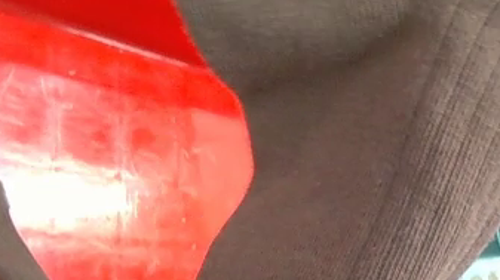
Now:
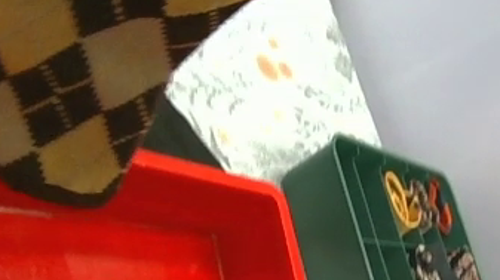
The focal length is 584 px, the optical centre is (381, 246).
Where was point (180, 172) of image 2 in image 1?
hidden
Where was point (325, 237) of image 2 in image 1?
hidden
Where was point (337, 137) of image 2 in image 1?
hidden
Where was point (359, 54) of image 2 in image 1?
out of view
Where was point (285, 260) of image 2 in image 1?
hidden
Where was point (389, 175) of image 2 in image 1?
out of view
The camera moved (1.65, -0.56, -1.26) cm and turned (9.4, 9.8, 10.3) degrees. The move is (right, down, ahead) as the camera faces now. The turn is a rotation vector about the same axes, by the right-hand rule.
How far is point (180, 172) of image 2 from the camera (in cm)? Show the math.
Same point in image 1: hidden, so can't triangulate
Depth by eye ≈ 41.0 cm
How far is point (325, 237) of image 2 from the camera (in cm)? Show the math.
Same point in image 1: hidden, so can't triangulate
Depth by eye ≈ 60.5 cm
